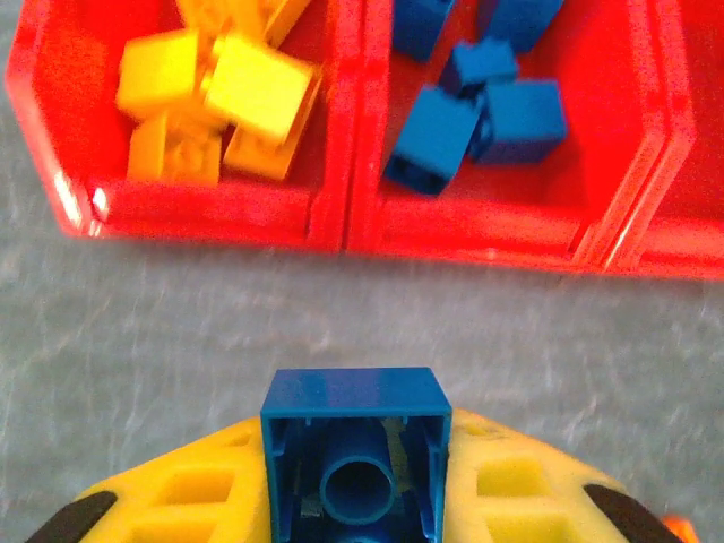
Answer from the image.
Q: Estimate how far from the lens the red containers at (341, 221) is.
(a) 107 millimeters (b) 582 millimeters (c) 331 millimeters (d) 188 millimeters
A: d
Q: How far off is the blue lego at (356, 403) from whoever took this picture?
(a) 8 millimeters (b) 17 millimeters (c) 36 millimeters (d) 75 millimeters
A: d
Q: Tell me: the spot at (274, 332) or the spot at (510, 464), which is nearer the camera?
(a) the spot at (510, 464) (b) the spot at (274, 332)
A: a
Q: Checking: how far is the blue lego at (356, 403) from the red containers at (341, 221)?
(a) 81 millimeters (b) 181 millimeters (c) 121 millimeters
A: c
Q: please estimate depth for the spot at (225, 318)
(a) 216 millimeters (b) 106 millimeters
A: a
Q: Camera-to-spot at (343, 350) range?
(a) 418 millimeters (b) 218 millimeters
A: b
